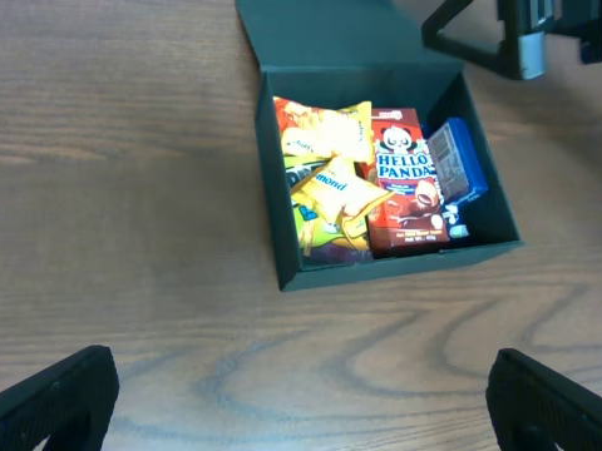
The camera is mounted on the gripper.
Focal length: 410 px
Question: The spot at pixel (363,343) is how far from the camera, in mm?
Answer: 368 millimetres

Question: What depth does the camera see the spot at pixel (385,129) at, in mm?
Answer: 390 millimetres

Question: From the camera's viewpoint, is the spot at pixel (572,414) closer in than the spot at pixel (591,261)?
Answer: Yes

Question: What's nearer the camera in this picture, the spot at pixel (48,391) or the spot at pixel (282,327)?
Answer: The spot at pixel (48,391)

